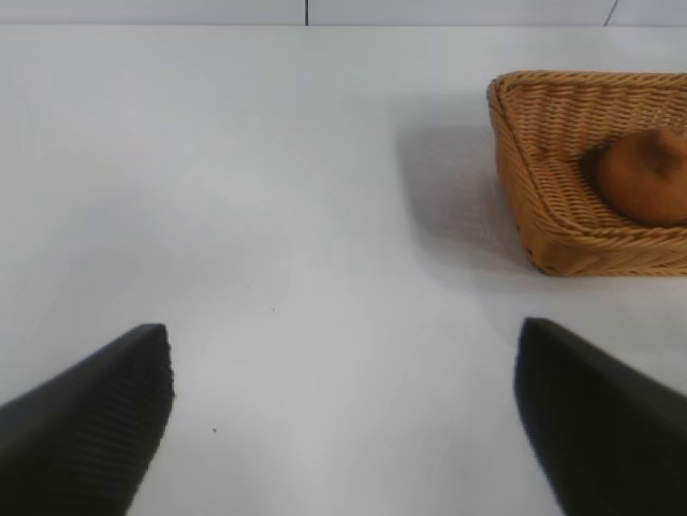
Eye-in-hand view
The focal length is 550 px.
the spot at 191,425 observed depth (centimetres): 35.3
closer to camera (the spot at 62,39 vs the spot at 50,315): spot at 50,315
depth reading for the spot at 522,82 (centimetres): 47.8
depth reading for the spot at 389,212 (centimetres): 48.6
